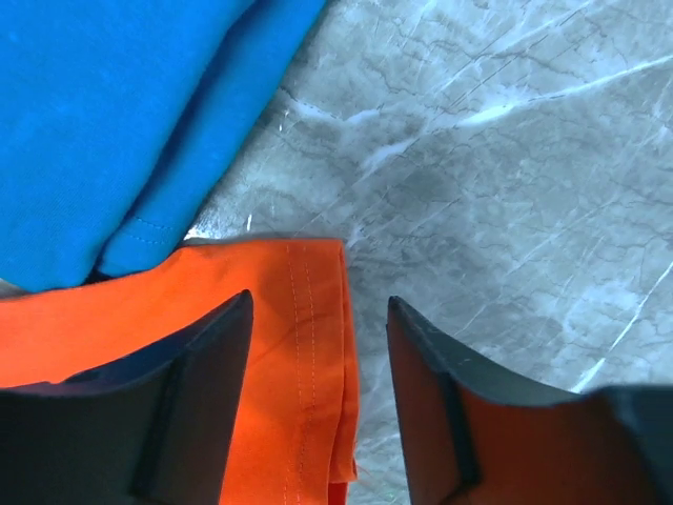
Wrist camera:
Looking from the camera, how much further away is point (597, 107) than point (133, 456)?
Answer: About 8.6 cm
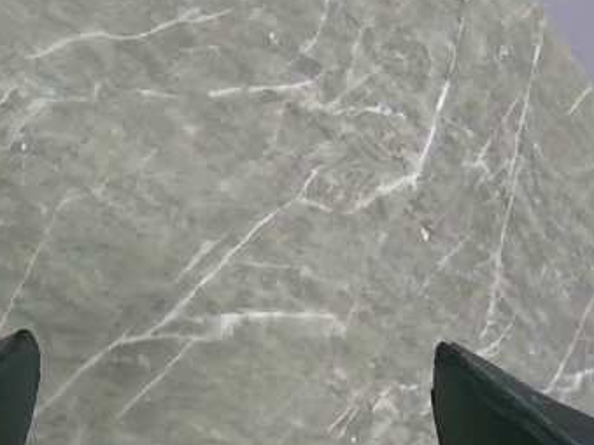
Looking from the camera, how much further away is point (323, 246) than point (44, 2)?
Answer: About 9.7 cm
